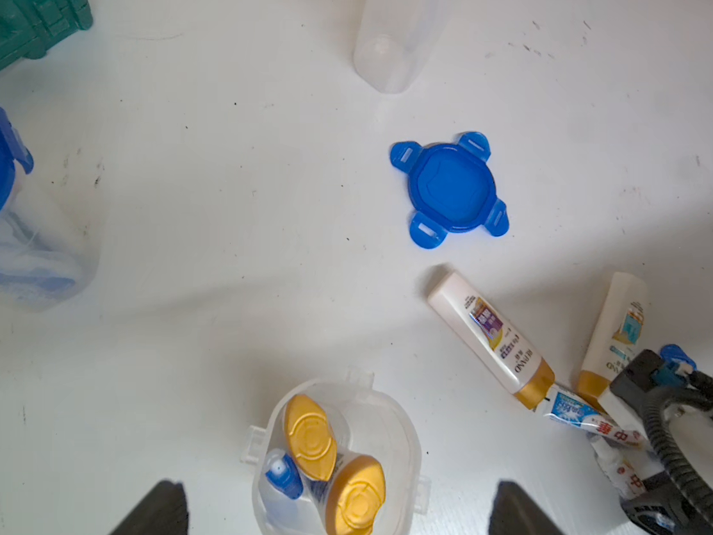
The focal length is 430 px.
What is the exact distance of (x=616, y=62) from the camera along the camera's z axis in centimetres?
51.0

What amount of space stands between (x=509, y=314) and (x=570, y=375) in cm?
7.1

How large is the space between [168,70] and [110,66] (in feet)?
0.16

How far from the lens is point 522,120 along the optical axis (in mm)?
457

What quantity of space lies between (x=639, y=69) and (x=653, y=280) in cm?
24.7

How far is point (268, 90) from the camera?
401mm

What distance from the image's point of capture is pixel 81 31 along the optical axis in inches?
14.83

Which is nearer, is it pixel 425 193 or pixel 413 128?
pixel 425 193

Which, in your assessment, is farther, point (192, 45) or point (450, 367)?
point (192, 45)

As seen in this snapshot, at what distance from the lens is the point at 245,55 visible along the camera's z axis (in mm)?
407

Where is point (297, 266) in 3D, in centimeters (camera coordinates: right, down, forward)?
(-5.0, -0.1, 36.0)

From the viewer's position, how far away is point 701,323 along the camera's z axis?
1.417ft

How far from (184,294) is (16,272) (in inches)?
4.37

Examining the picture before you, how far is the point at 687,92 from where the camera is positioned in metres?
0.52

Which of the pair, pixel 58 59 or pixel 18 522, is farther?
pixel 58 59

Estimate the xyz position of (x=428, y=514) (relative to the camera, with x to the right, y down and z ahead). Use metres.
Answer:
(0.054, 0.175, 0.329)

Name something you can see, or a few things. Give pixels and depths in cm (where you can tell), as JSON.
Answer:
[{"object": "table", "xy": [191, 309], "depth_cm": 33.2}, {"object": "blue toothbrush", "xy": [283, 472], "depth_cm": 21.0}, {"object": "spare blue lid", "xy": [450, 188], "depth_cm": 40.6}, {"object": "open jar", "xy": [398, 443]}]

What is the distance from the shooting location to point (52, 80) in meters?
0.36
